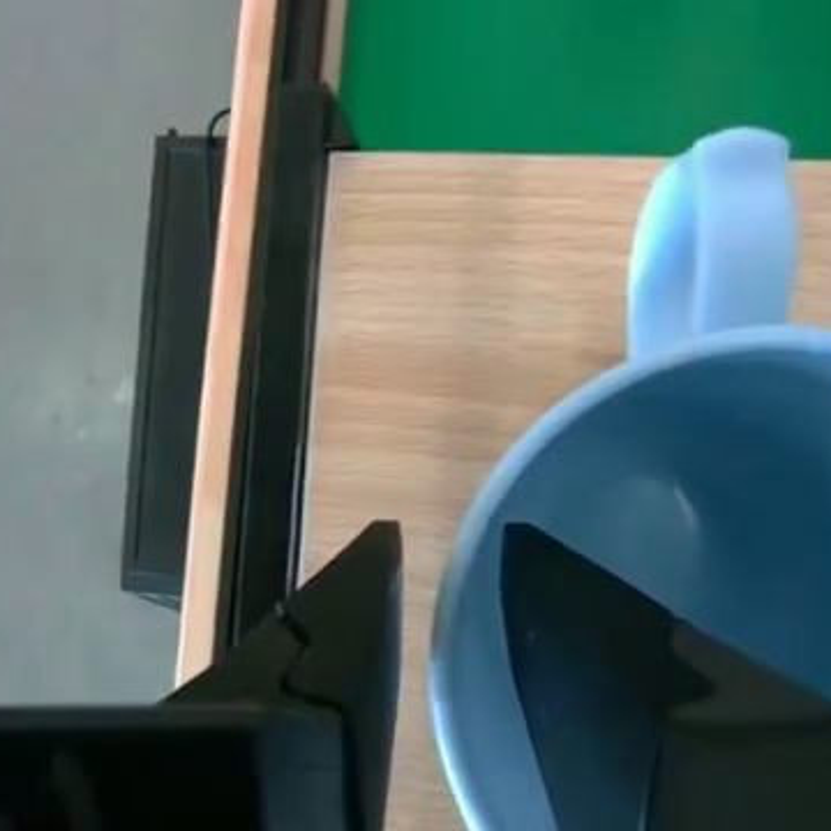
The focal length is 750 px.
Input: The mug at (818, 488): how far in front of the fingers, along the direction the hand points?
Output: 2.4 cm.
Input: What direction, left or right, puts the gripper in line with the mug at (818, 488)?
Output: From what I can see, right.
